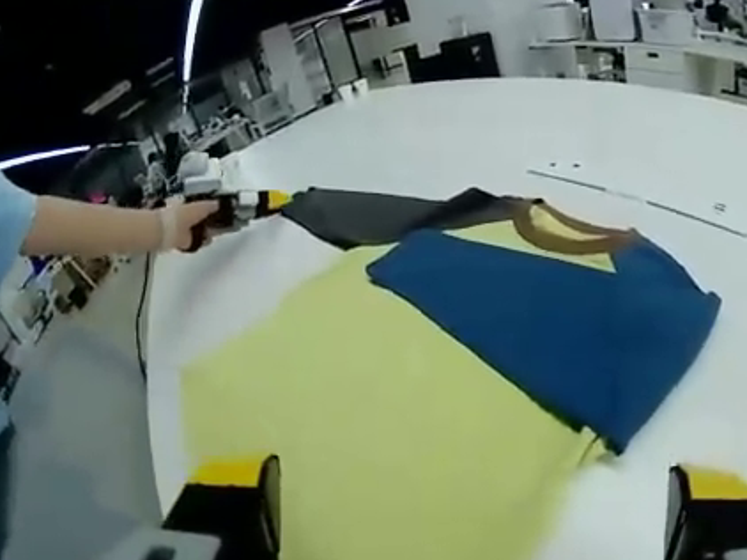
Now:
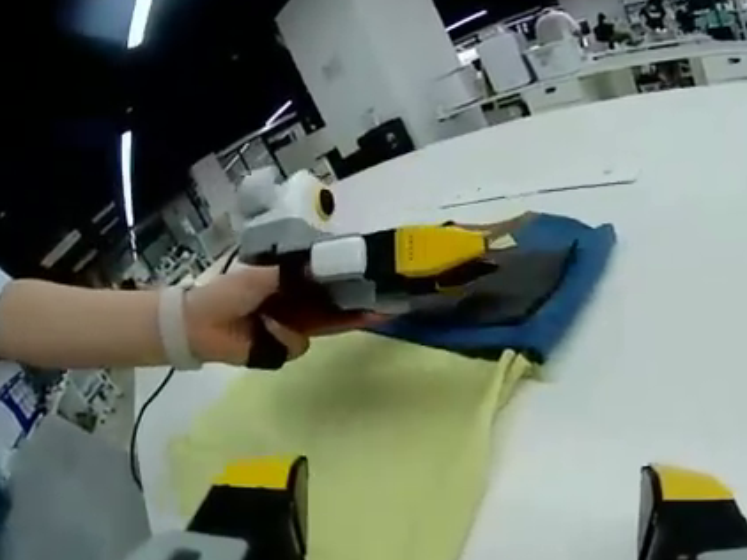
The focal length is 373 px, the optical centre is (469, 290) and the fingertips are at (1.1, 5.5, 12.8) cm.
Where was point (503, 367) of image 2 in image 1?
[582, 447]
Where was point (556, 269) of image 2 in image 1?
[655, 333]
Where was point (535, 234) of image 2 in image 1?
[637, 267]
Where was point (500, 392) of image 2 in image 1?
[570, 470]
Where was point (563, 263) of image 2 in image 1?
[664, 326]
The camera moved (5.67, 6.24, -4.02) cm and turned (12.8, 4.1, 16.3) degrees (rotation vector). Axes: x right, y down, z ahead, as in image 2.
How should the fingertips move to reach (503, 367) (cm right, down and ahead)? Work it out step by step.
In image 1: (582, 447)
Lens distortion: large, but it has little effect on this depth
Corrected for the turn = (582, 447) rotated by (-12.8, -4.1, -16.3) degrees = (620, 510)
Parallax in y = 510 - 367 = 143 px
Pixels from centre = 510 - 290 = 220 px
Depth = (focal length * move down - pixels from centre * move ahead) / parallax = (373 * 6.24 - 220 * (-4.02)) / 143 = (2327.52 - (-884.4)) / 143 = 3211.92 / 143 = 22.5 cm
Right of the camera = (x - centre x) * depth / focal length = (503 - 469) * 22.5 / 373 = 2.1 cm
Down from the camera = (y - centre y) * depth / focal length = (367 - 290) * 22.5 / 373 = 4.6 cm
Offset = (right, down, depth) - fingertips = (2.1, 4.6, 22.5) - (1.1, 5.5, 12.8) = (1.0, -0.9, 9.7) cm
Would closing now pinch that exact spot? no
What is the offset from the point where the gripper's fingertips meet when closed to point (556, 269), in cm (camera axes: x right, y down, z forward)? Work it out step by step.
In image 1: (655, 333)
Lens distortion: large, but it has little effect on this depth
Corrected for the turn = (655, 333) rotated by (-12.8, -4.1, -16.3) degrees = (645, 365)
Parallax in y = 365 - 269 = 96 px
Pixels from centre = 365 - 290 = 75 px
Depth = (focal length * move down - pixels from centre * move ahead) / parallax = (373 * 6.24 - 75 * (-4.02)) / 96 = (2327.52 - (-301.5)) / 96 = 2629.02 / 96 = 27.4 cm
Right of the camera = (x - centre x) * depth / focal length = (556 - 469) * 27.4 / 373 = 6.4 cm
Down from the camera = (y - centre y) * depth / focal length = (269 - 290) * 27.4 / 373 = -1.5 cm
Offset = (right, down, depth) - fingertips = (6.4, -1.5, 27.4) - (1.1, 5.5, 12.8) = (5.3, -7.0, 14.6) cm
Would closing now pinch that exact spot? no
